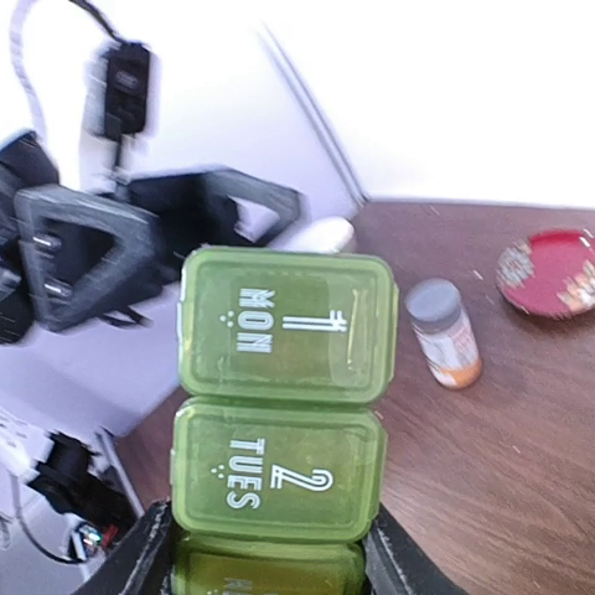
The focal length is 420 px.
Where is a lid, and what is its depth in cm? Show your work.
Position in the image: (279, 325)
Edge pixels: (181, 319), (394, 331)
Size in the image = √((394 − 181)² + (331 − 319)²) = 213 px
Real size ≈ 3.9 cm
Depth = focal length × real size ÷ size in the image = 420 × 3.9 ÷ 213 = 7.7 cm
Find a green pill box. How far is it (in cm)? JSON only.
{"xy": [212, 564], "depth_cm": 7.3}
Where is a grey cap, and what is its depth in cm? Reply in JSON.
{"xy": [433, 303], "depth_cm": 37.0}
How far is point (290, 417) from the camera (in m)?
0.07
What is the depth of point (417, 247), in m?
0.64
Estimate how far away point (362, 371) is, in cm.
7.3
